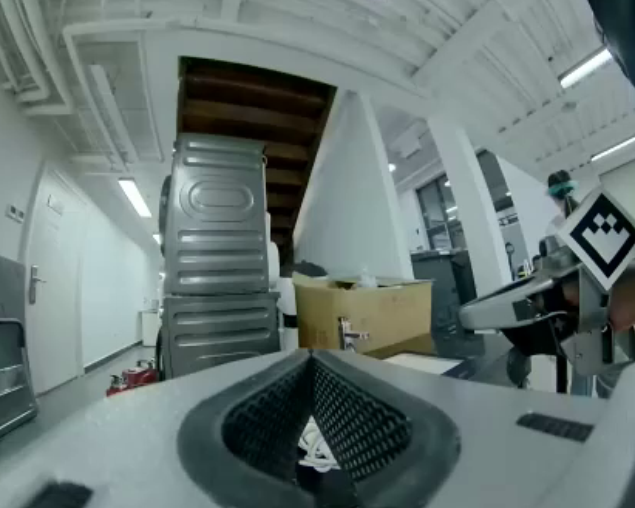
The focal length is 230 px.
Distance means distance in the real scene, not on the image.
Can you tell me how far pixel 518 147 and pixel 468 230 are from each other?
2.861 metres

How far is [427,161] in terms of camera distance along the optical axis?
3841 millimetres

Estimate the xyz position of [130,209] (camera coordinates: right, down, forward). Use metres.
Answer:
(-3.147, -0.714, 3.225)

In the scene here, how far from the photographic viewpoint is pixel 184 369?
856 millimetres

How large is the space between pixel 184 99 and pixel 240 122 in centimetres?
49.3

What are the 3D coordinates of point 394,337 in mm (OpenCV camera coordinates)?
(357, 389, 1032)

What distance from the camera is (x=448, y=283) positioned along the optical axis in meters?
1.749

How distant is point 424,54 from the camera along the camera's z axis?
1557mm

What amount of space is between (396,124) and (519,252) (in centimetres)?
363.1

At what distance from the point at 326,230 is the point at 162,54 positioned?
6.550 ft

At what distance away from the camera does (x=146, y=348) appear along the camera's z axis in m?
3.583

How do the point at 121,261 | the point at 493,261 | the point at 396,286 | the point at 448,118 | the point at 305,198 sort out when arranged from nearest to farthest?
the point at 396,286
the point at 493,261
the point at 448,118
the point at 305,198
the point at 121,261

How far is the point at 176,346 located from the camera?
2.830ft

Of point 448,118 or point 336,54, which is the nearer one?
point 336,54

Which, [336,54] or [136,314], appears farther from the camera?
[136,314]

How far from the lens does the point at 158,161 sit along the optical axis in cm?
227.1

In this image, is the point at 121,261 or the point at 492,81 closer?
the point at 492,81

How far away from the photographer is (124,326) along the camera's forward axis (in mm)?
3239

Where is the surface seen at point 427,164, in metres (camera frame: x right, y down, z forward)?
(2.061, -1.649, 3.943)

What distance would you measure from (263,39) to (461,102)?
7.466 feet

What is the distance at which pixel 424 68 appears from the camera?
1664 millimetres

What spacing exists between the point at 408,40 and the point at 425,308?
207.0 centimetres

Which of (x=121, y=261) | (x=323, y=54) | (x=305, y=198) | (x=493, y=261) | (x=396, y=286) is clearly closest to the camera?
(x=396, y=286)
